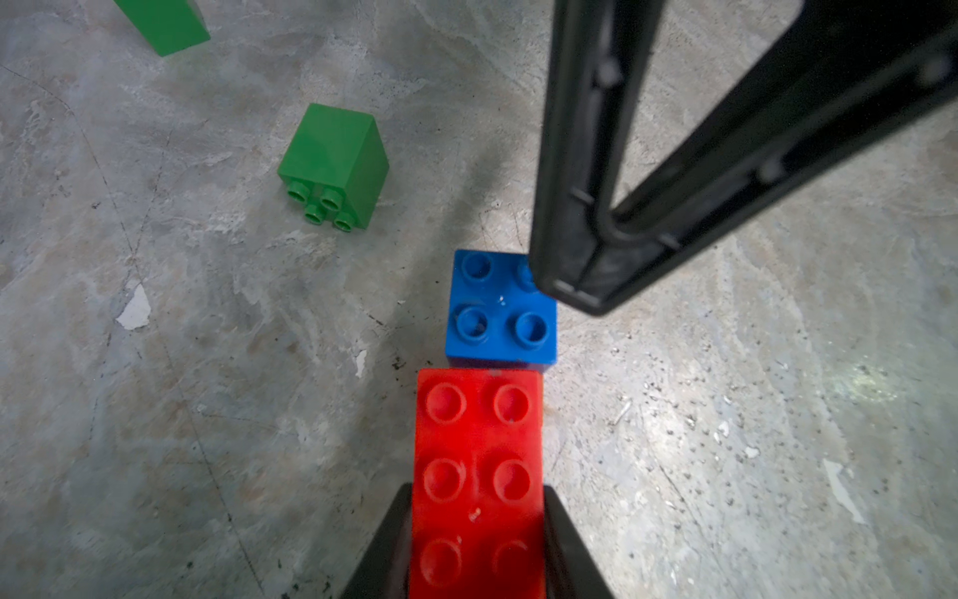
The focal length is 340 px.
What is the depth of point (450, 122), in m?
0.20
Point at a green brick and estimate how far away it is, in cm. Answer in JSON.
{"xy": [334, 167], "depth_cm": 14.7}
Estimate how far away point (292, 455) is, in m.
0.14
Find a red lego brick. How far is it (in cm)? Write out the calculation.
Pixel: (477, 479)
Edge pixels: (413, 483), (542, 483)
Apparent span = 542 − 413 = 129 px
Real span ≈ 3.1 cm
Depth = focal length × real span / apparent span = 340 × 3.1 / 129 = 8.2 cm
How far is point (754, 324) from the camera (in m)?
0.16
